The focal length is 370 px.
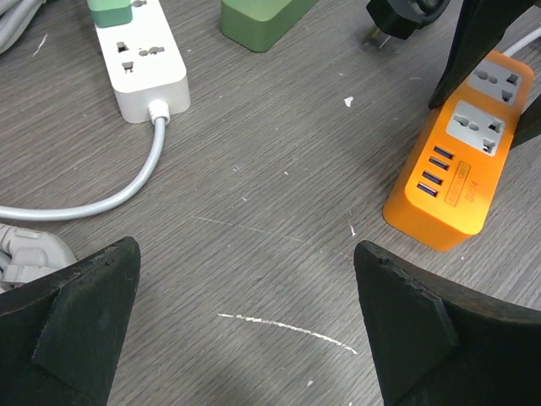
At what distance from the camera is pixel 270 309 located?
0.681 feet

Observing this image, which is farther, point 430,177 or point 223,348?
point 430,177

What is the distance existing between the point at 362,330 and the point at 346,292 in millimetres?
23

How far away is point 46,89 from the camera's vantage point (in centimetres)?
25.3

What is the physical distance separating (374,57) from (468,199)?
0.150 m

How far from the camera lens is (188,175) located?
23.8 cm

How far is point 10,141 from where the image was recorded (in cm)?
23.2

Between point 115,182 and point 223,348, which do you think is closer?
point 223,348

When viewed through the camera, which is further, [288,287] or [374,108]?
[374,108]

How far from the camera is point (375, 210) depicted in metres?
0.243

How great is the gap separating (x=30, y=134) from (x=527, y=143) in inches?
14.13

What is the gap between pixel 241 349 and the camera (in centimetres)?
19.6

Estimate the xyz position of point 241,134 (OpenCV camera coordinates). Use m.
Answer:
(-0.021, -0.048, 0.256)

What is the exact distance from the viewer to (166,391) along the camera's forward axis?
0.601ft

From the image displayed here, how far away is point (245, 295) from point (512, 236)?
0.181m

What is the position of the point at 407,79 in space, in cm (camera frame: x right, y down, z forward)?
(11.0, -9.9, 29.8)

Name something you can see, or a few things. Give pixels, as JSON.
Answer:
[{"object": "black plug", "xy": [401, 13]}]

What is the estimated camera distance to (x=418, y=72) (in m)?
0.304
